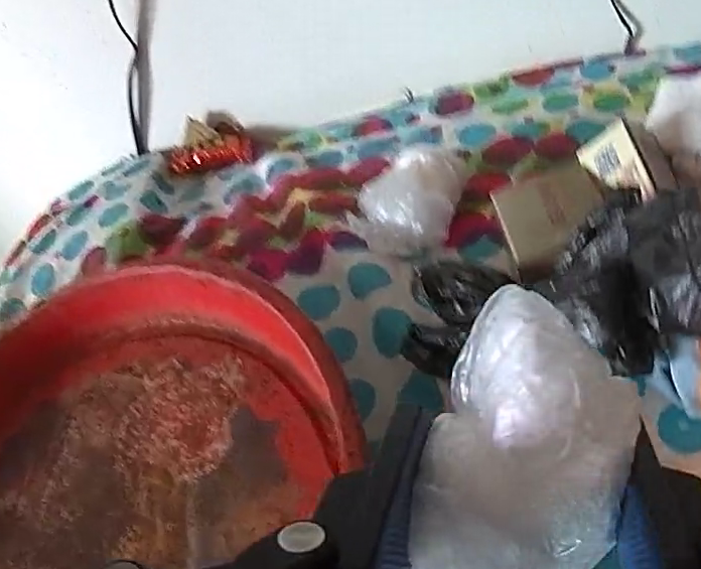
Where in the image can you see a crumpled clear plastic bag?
[514, 454]

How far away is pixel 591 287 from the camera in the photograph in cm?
18.6

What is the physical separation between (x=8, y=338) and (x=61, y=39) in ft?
0.758

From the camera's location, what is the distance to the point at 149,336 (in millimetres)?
350

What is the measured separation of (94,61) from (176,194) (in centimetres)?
12.8

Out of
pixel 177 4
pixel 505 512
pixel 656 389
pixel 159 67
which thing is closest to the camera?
pixel 505 512

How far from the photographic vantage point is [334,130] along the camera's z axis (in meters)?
0.444

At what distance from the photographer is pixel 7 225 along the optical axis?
56.5cm

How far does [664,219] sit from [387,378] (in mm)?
139

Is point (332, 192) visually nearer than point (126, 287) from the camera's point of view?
No

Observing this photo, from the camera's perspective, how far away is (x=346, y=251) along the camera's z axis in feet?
1.070

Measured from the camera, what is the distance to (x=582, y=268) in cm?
19.5

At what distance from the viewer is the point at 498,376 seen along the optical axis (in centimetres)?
11.8

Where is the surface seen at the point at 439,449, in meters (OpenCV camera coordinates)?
(0.015, 0.030, 0.107)

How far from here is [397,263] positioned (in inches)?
12.32

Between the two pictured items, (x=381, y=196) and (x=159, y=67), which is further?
(x=159, y=67)

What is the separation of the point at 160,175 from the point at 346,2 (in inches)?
7.53

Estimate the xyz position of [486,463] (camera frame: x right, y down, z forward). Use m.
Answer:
(0.022, 0.031, 0.101)

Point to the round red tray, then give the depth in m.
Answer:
(102, 465), 0.296 m
